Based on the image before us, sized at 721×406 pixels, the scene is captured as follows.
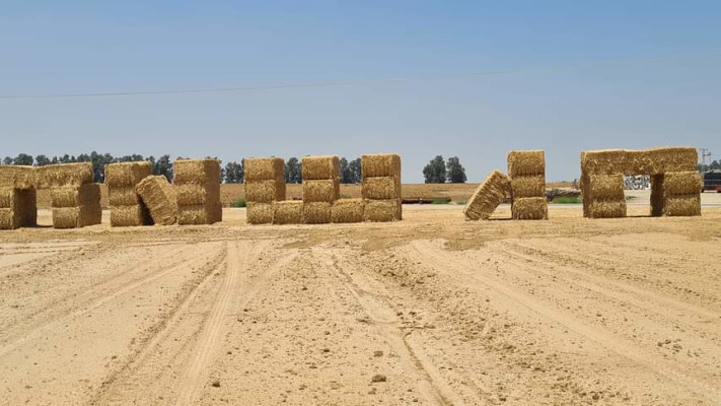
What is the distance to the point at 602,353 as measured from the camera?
7066mm

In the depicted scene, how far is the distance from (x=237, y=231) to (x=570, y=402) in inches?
649

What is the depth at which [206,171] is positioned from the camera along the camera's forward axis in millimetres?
24125

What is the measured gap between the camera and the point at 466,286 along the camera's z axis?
1073cm

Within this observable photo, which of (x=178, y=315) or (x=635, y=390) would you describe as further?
(x=178, y=315)

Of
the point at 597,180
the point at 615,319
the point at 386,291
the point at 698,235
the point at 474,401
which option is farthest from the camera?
the point at 597,180

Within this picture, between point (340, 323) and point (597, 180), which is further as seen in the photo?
point (597, 180)

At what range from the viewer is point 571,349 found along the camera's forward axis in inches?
285

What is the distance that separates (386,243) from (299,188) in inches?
1941

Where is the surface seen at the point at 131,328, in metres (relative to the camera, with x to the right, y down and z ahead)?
(-2.88, 1.58, 8.74)

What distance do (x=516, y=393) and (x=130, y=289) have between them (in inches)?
301

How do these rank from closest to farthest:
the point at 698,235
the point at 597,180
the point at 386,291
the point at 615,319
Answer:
the point at 615,319, the point at 386,291, the point at 698,235, the point at 597,180

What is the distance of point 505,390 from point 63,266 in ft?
37.7

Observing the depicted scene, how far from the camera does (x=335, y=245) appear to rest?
17.0 m

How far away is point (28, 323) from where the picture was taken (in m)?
9.23

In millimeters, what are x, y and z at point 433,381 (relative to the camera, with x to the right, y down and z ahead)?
(666, 1624, 6336)

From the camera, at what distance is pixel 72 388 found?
21.0ft

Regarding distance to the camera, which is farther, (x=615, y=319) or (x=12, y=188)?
(x=12, y=188)

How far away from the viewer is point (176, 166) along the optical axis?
24.0 m

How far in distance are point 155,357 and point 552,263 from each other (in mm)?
7783

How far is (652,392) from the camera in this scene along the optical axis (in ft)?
19.4

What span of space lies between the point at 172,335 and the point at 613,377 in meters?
4.91

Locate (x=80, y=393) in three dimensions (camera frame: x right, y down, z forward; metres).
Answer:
(-2.51, 1.70, 6.23)
